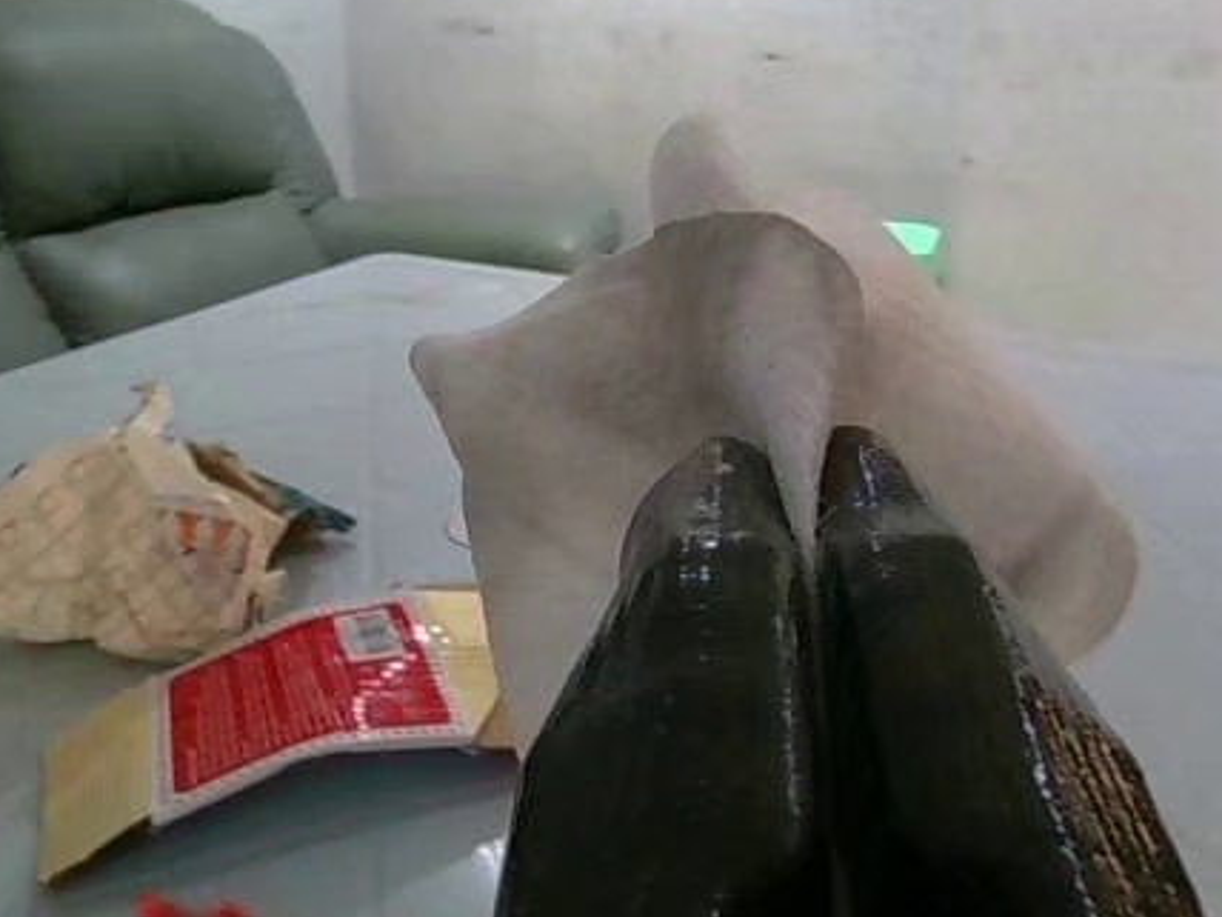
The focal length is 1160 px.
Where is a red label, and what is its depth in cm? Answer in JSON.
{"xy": [349, 672], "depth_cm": 35.2}
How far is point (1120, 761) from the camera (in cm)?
6.3
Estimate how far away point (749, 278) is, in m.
0.110
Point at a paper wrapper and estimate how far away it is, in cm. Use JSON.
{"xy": [769, 321], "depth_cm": 10.3}
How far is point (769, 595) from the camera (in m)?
0.068
